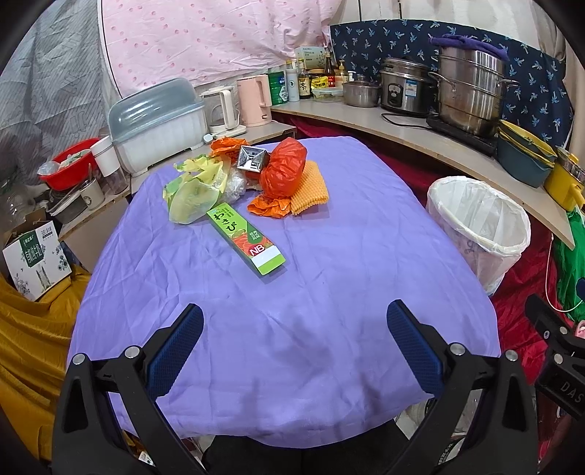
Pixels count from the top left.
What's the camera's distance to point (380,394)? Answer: 17.5 cm
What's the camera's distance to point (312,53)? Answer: 104.3 cm
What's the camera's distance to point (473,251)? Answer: 29.8 cm
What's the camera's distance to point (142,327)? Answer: 23.8 cm
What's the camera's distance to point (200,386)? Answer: 19.0 cm
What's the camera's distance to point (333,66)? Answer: 104.4 cm
